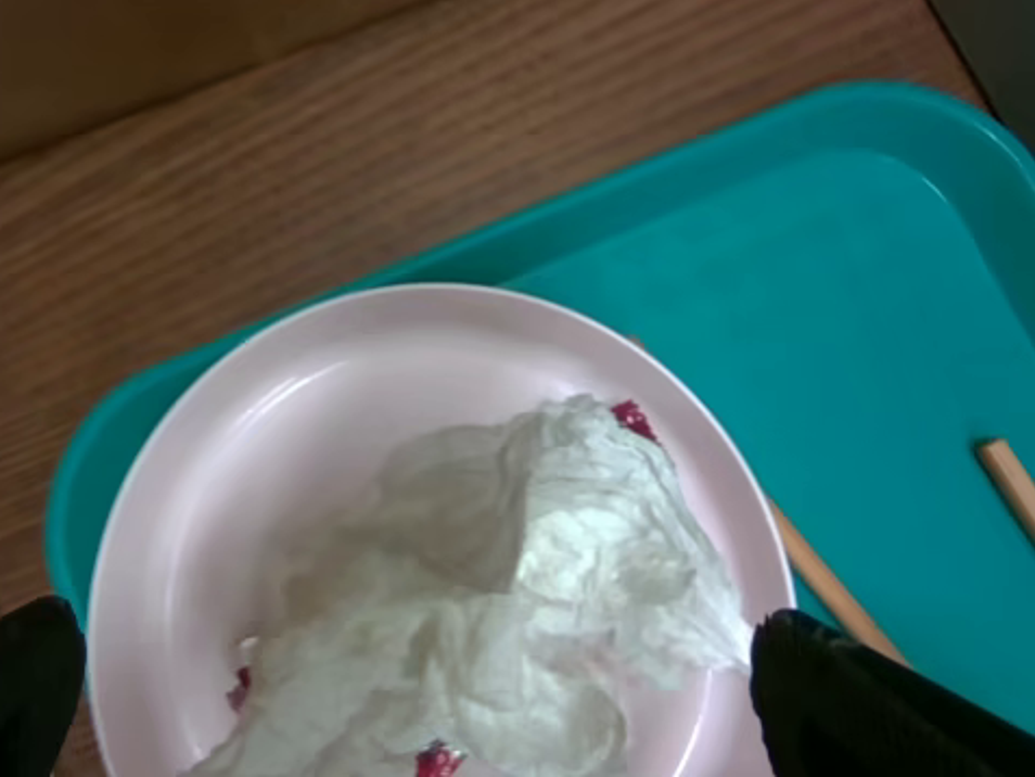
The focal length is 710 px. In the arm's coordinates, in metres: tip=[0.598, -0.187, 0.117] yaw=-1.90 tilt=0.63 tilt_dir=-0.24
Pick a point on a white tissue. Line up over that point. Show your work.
White tissue: at (521, 578)
Going straight down, the gripper lands at: (433, 588)
Offset right in the picture ≈ 0.019 m
Offset up in the picture ≈ 0.003 m
Picture right, in the arm's axes = (cos(yaw), sin(yaw)) = (cos(-1.90), sin(-1.90)) = (-0.323, -0.946)
Picture up, in the arm's axes = (-sin(yaw), cos(yaw)) = (0.946, -0.323)
Move = offset right · picture right + offset up · picture up = 0.019 · (-0.323, -0.946) + 0.003 · (0.946, -0.323) = (-0.003, -0.019) m
New position = tip + move = (0.598, -0.187) + (-0.003, -0.019) = (0.595, -0.206) m
Distance to move = √((-0.003)² + (-0.019)²) = 0.019 m
Lined up before moving (within 0.02 m)? 0.019 < 0.02, so yes
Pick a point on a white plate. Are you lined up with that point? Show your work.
White plate: at (406, 361)
Going straight down, the gripper lands at: (433, 588)
Offset right in the picture ≈ -0.010 m
Offset up in the picture ≈ 0.060 m
Picture right, in the arm's axes = (cos(yaw), sin(yaw)) = (cos(-1.90), sin(-1.90)) = (-0.323, -0.946)
Picture up, in the arm's axes = (-sin(yaw), cos(yaw)) = (0.946, -0.323)
Move = offset right · picture right + offset up · picture up = -0.010 · (-0.323, -0.946) + 0.060 · (0.946, -0.323) = (0.060, -0.010) m
New position = tip + move = (0.598, -0.187) + (0.060, -0.010) = (0.658, -0.197) m
Distance to move = √(0.060² + (-0.010)²) = 0.061 m
Lined up (within 0.02 m)? 0.061 ≥ 0.02, so no
